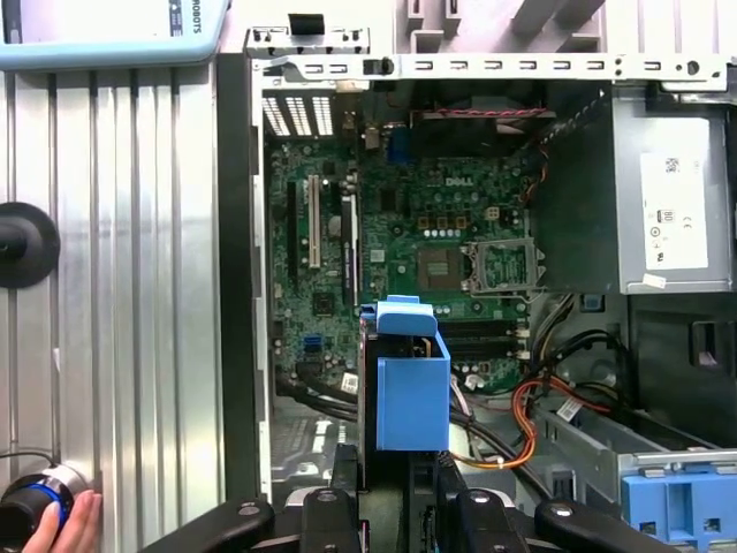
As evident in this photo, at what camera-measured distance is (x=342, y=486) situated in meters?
0.12

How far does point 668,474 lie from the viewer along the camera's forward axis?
294 mm

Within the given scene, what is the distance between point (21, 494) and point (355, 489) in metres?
0.43

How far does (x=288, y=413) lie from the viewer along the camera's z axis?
1.433ft

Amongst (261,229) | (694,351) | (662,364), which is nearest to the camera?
(261,229)

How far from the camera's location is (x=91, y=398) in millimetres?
438

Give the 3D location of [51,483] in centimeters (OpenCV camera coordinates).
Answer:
(-29.3, 18.6, 41.6)

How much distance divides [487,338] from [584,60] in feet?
0.81

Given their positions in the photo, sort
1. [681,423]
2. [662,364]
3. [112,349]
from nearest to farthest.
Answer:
[681,423] → [662,364] → [112,349]

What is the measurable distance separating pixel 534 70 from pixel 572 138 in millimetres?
93

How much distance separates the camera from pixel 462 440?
1.330 feet

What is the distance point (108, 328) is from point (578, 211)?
437 mm

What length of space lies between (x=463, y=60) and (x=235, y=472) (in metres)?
0.29

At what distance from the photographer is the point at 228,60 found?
27.7 centimetres

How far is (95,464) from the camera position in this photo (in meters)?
0.44

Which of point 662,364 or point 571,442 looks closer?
point 571,442

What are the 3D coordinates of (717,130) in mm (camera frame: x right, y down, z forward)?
(236, -102, 304)

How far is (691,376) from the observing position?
1.205 ft

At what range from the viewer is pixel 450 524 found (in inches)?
4.48

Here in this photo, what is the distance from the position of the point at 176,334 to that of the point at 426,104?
315 millimetres

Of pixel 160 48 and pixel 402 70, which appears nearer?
pixel 402 70

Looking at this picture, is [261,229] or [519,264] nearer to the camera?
[261,229]

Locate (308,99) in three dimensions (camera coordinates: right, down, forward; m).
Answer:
(-0.046, -0.137, 0.343)
